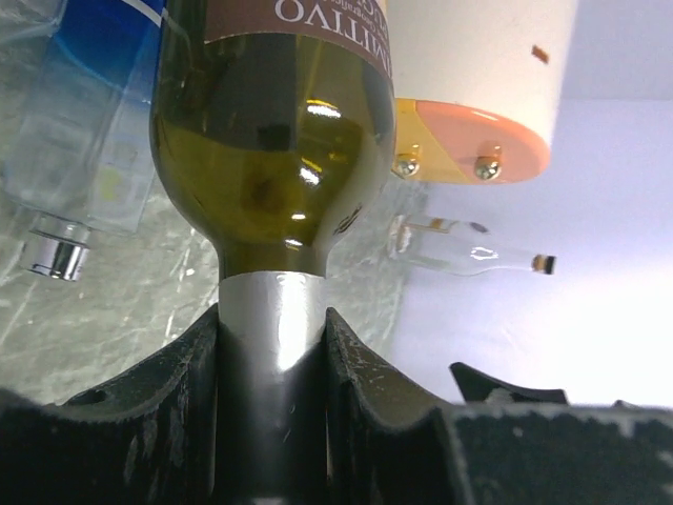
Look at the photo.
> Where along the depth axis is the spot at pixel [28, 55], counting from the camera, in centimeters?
Roughly 25.5 cm.
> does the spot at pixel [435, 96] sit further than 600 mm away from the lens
No
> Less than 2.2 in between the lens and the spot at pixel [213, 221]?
No
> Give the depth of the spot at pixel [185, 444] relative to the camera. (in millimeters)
The spot at pixel [185, 444] sits about 76 mm away.
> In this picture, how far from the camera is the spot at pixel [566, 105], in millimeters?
I'd say 899 mm.
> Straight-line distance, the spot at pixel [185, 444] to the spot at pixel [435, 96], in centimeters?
Straight line: 30.3 cm.
